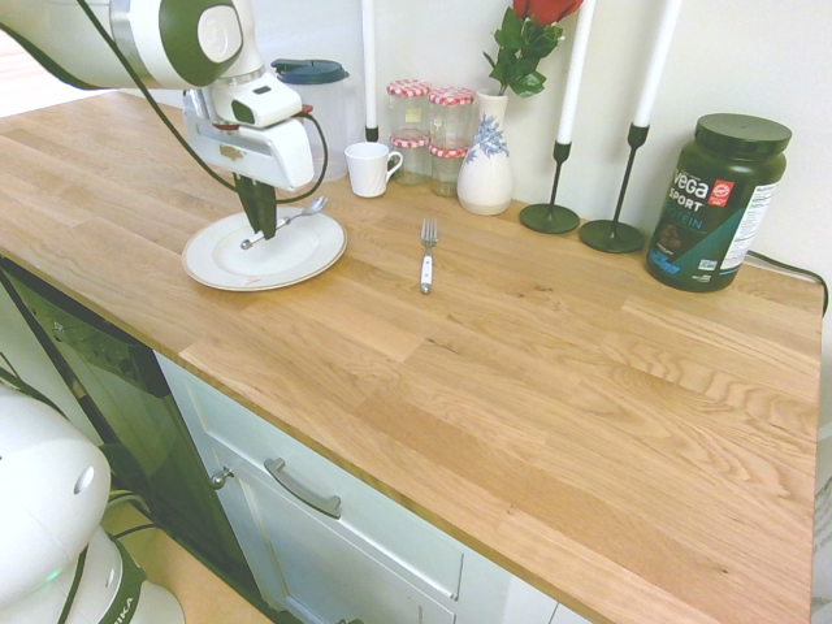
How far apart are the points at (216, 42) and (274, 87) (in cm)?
10.9
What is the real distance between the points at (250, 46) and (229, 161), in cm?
14.5
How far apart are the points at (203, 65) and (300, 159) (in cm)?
14.7
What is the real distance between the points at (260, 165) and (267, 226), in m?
0.107
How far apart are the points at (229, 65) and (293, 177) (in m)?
0.133
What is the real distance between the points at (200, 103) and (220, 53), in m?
0.108
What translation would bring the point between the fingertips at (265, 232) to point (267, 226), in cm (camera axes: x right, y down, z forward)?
0.8, -0.4, -2.0
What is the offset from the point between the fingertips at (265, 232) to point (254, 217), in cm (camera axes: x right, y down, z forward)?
-0.9, -1.6, -2.2
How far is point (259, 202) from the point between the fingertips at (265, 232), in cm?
6.0
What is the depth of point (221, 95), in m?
0.550
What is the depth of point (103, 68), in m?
0.466
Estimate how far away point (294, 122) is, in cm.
58.0
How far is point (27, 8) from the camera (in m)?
0.420
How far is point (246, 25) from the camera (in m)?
0.536
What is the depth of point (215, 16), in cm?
46.3
